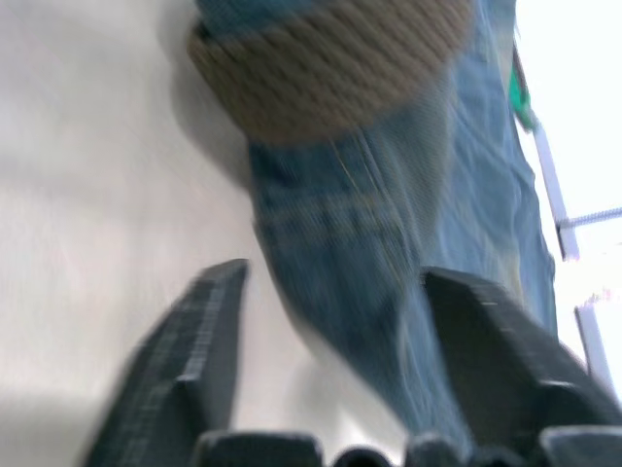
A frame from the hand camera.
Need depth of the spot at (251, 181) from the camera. 139 millimetres
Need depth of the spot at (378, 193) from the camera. 124 millimetres
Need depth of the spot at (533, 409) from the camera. 61 millimetres
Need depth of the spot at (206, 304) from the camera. 73 millimetres
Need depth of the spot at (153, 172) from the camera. 119 millimetres
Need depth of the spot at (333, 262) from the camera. 128 millimetres
